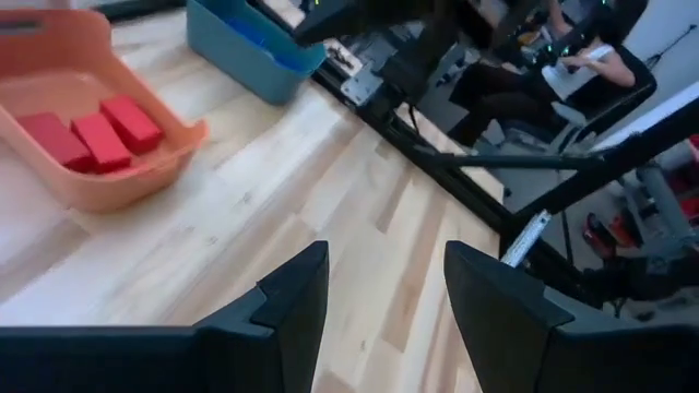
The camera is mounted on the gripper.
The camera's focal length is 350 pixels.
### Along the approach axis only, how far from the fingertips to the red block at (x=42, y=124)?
23.9 centimeters

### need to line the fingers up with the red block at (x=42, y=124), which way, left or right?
left

